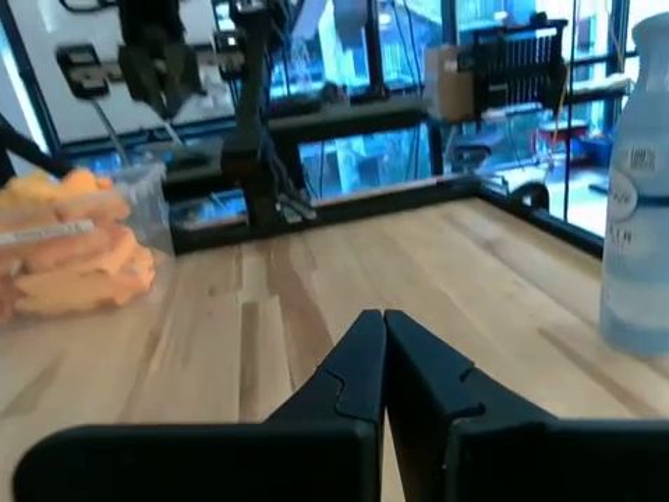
what depth is the spot at pixel (459,84) at
Report lengths in inches. Round it. Leave out the unit. Answer: 94
what depth is the spot at pixel (144,276) at
Report lengths in inches. Round it. Leave out the unit. Answer: 23
what depth is the spot at pixel (96,251) at
Report lengths in inches. Round it. Leave out the unit. Answer: 22
what depth is the spot at pixel (181,186) at
Report lengths in inches. Round it. Leave out the unit. Answer: 43
